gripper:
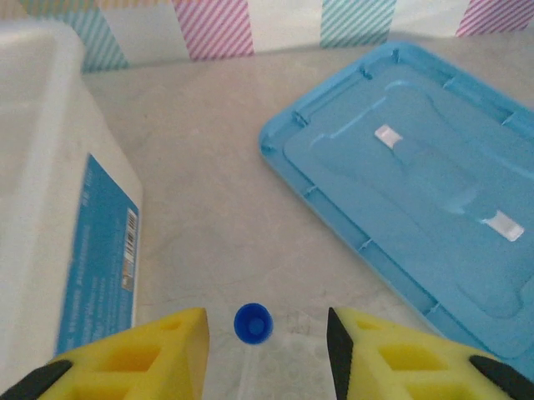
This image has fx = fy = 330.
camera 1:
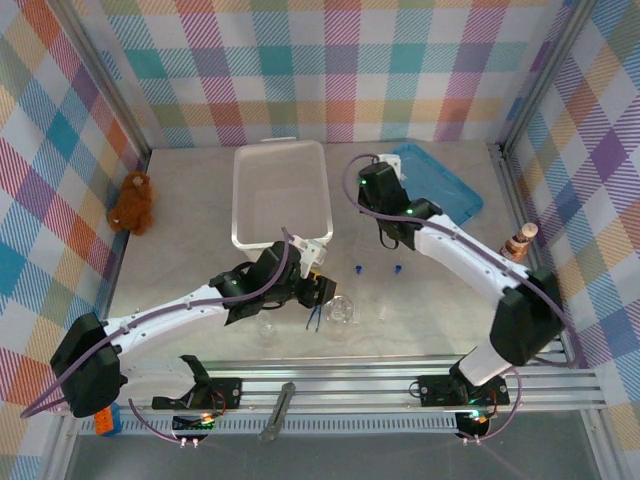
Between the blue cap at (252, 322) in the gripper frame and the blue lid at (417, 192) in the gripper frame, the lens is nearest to the blue cap.
